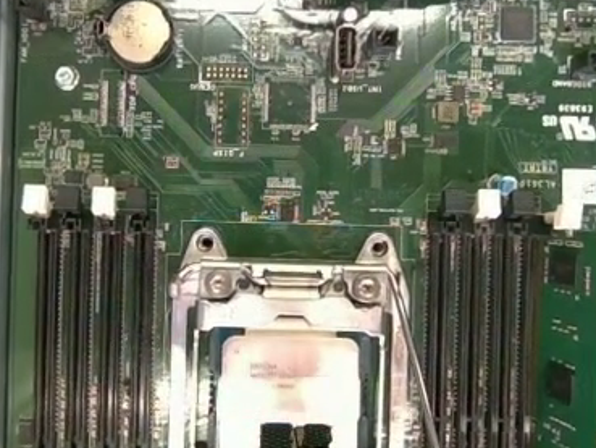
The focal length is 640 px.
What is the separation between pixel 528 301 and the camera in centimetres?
20.7

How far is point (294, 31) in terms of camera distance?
0.206 m

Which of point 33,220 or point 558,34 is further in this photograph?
point 558,34

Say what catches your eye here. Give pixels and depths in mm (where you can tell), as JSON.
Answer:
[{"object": "cpu cover", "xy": [281, 283], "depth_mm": 201}, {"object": "thin wire locking lever", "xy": [419, 372]}, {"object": "green motherboard", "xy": [281, 117], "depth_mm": 206}]

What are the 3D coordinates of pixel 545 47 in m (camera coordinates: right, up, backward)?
(0.081, 0.058, -0.212)

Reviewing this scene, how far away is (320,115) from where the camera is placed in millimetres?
207

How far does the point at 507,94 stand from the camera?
0.211 metres

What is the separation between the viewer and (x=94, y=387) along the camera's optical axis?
202mm

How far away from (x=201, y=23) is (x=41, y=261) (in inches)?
3.60

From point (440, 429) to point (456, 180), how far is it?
79mm

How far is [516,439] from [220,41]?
15.9 cm

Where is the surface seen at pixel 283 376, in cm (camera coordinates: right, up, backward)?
(-0.5, -4.7, -20.0)

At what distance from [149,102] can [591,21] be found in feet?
0.483

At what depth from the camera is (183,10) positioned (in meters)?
0.204

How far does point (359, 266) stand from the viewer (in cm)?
20.4

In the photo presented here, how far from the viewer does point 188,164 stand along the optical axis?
0.204 meters
